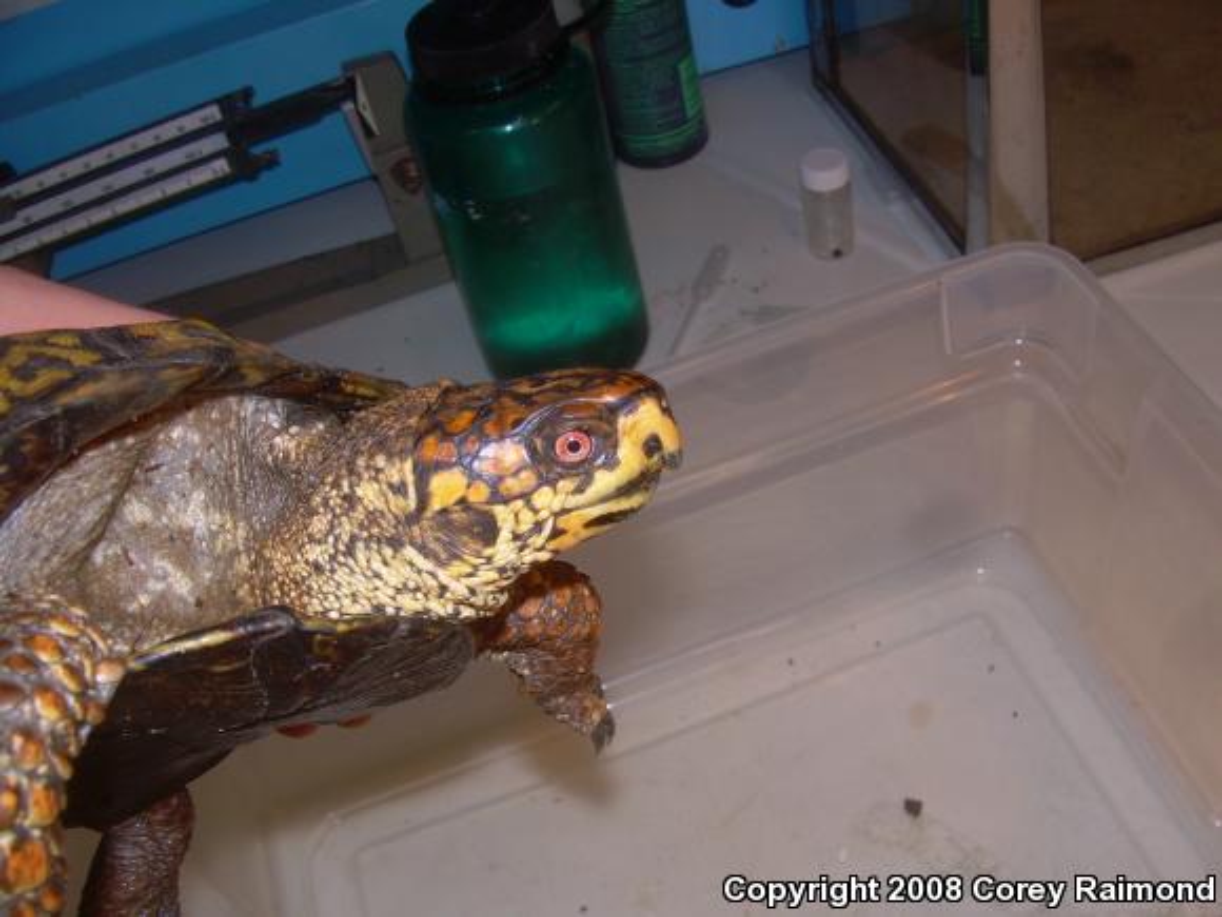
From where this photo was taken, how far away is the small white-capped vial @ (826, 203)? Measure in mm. Roughly 867 mm
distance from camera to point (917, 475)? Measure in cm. Roughly 83.2 cm
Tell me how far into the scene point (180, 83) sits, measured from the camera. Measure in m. Roughly 0.895 m
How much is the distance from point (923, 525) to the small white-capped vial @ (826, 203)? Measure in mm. Roughly 159 mm
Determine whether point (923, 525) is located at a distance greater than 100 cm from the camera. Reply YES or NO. NO
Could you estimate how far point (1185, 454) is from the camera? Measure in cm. Roughly 71.1 cm
